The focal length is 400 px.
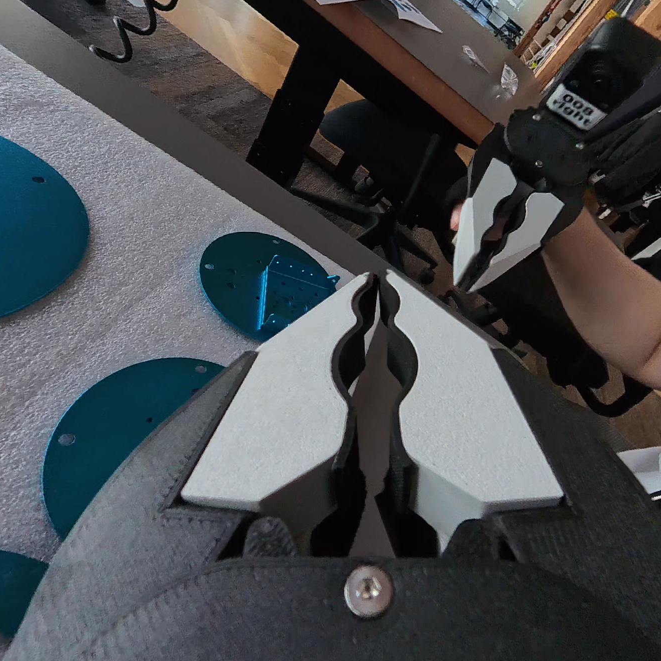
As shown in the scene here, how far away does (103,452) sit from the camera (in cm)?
14.9

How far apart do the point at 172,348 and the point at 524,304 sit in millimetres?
977

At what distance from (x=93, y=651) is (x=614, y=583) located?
0.064 meters

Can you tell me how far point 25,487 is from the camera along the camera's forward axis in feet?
0.451

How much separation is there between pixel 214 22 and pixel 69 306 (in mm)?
2557

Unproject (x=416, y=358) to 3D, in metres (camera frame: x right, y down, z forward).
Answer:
(0.021, 0.006, 0.092)

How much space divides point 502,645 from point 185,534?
0.046 m

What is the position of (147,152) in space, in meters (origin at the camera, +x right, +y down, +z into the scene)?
(-0.105, -0.106, 0.248)

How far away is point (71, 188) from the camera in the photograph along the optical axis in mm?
207

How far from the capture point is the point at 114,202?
215mm

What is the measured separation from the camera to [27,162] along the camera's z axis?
205 millimetres

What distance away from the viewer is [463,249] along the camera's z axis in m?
0.268

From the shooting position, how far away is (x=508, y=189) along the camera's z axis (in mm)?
274

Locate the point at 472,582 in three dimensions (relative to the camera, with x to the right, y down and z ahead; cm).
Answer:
(1.8, 3.2, 5.0)

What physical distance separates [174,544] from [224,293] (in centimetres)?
15.6

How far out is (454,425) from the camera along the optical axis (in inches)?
2.97

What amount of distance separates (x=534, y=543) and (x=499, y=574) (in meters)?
0.010

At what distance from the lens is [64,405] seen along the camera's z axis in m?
0.154
